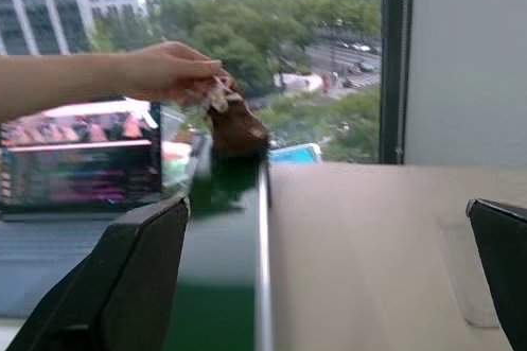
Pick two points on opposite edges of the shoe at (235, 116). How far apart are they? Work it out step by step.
Real size ≈ 10.8 cm
Opposite edges: (225, 76), (245, 156)
Size in pixels = sqrt((245 - 225)^2 + (156 - 76)^2) = 82 px
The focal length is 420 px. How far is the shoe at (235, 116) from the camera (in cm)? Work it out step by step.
Depth = focal length * real size / size in pixels = 420 * 10.8 / 82 = 55.3 cm
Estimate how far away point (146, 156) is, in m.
0.68
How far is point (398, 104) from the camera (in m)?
0.94
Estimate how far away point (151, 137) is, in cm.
67.4
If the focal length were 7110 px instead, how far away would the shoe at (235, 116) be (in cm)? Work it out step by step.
Depth = focal length * real size / size in pixels = 7110 * 10.8 / 82 = 936.4 cm
